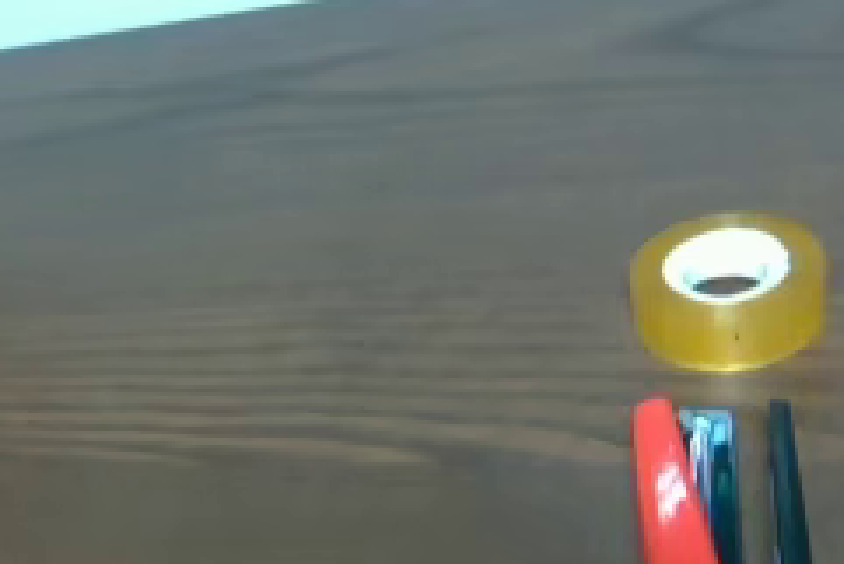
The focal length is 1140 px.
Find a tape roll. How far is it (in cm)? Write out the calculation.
Pixel: (730, 271)
Edges: (632, 292), (824, 292)
Size in the image = 824 - 632 = 192 px
Actual size ≈ 5.3 cm
Depth = focal length · actual size / size in the image = 1140 · 5.3 / 192 = 31.5 cm
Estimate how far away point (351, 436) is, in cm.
35.2
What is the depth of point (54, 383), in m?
0.42
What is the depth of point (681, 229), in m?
0.36
